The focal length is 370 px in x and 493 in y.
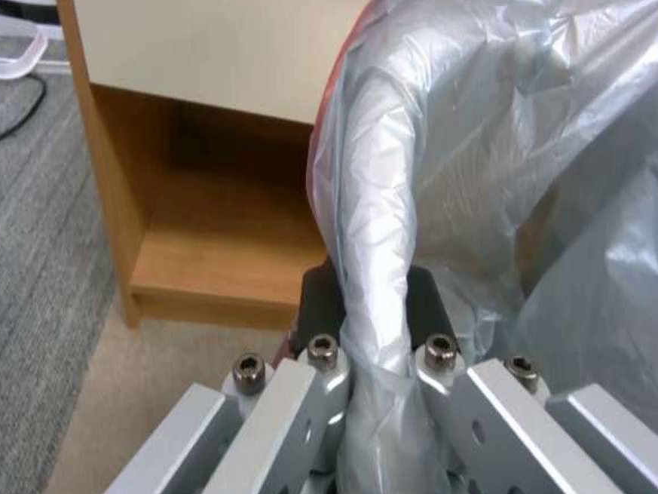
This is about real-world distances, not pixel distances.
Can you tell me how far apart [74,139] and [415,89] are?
0.76 meters

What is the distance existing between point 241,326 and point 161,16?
1.075ft

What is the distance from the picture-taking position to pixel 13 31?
77.9 cm

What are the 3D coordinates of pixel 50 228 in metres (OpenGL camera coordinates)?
(-0.429, 0.021, -0.558)

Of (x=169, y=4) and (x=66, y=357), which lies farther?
(x=66, y=357)

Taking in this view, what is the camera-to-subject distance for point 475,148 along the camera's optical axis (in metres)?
0.16

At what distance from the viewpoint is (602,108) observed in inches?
5.57

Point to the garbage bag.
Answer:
(375, 283)

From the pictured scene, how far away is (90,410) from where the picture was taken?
42.8cm

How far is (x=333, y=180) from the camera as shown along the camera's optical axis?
0.11 meters

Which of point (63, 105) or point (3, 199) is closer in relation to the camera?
point (3, 199)

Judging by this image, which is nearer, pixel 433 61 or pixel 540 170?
pixel 433 61

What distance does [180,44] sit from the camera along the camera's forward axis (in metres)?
0.30

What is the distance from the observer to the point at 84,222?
577 millimetres

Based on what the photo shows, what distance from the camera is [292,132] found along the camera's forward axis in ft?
2.31

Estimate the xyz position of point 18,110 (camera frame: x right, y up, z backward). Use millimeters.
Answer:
(-583, 192, -682)

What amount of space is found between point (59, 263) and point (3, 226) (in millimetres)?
105

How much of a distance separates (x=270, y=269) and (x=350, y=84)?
420 mm
